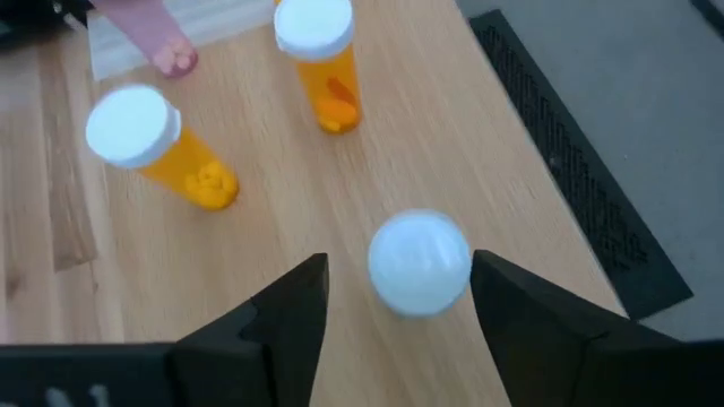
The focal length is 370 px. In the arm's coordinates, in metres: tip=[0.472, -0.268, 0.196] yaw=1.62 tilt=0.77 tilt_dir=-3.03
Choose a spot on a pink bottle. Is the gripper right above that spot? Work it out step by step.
Pink bottle: pixel (141, 18)
Where the gripper would land: (403, 268)
Error right in the picture: about -0.111 m
Error up in the picture: about 0.113 m
Picture right, in the arm's axes = (cos(yaw), sin(yaw)) = (cos(1.62), sin(1.62)) = (-0.049, 0.999)
Picture up, in the arm's axes = (-sin(yaw), cos(yaw)) = (-0.999, -0.049)
Move = error right * picture right + error up * picture up = -0.111 * (-0.049, 0.999) + 0.113 * (-0.999, -0.049) = (-0.107, -0.116) m
New position = tip + move = (0.472, -0.268) + (-0.107, -0.116) = (0.365, -0.384) m
Length of the move = sqrt((-0.107)^2 + (-0.116)^2) = 0.158 m
Lined up (within 0.02 m)? 0.158 >= 0.02, so no
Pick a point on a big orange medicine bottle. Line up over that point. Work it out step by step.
Big orange medicine bottle: pixel (139, 137)
Where the gripper would land: (403, 268)
Error right in the picture: about -0.078 m
Error up in the picture: about 0.037 m
Picture right, in the arm's axes = (cos(yaw), sin(yaw)) = (cos(1.62), sin(1.62)) = (-0.049, 0.999)
Picture up, in the arm's axes = (-sin(yaw), cos(yaw)) = (-0.999, -0.049)
Move = error right * picture right + error up * picture up = -0.078 * (-0.049, 0.999) + 0.037 * (-0.999, -0.049) = (-0.033, -0.080) m
New position = tip + move = (0.472, -0.268) + (-0.033, -0.080) = (0.439, -0.348) m
Length of the move = sqrt((-0.033)^2 + (-0.080)^2) = 0.087 m
Lined up before the move (within 0.02 m)? 0.087 >= 0.02, so no
